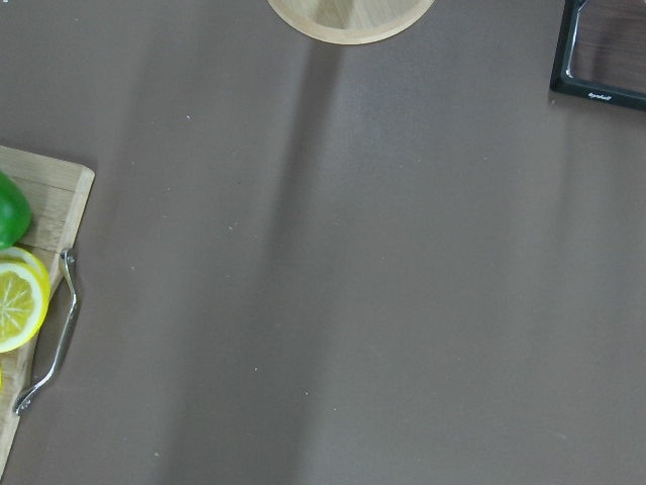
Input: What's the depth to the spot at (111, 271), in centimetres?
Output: Roughly 33.3 centimetres.
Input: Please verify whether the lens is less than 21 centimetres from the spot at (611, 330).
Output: no
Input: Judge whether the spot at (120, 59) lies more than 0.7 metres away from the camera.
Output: no
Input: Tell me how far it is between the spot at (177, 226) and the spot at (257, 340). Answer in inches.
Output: Somewhere around 3.9 inches.
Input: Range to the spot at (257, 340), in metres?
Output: Maybe 0.323 metres.
